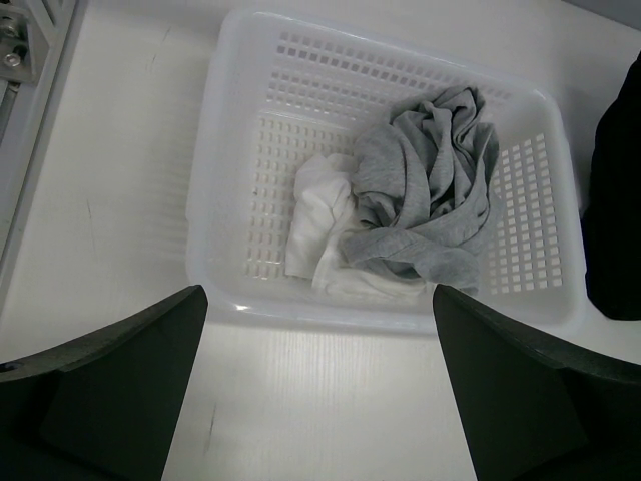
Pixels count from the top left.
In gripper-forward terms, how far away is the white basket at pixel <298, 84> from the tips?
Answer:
Roughly 29 cm ahead of the tips.
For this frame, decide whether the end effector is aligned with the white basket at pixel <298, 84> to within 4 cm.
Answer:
No.
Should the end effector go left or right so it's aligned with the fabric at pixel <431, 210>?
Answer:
Right, no doubt.
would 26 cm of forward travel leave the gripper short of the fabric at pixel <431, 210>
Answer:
No.
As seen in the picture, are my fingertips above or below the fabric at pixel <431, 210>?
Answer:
In the picture, the fingertips are below the fabric at pixel <431, 210>.
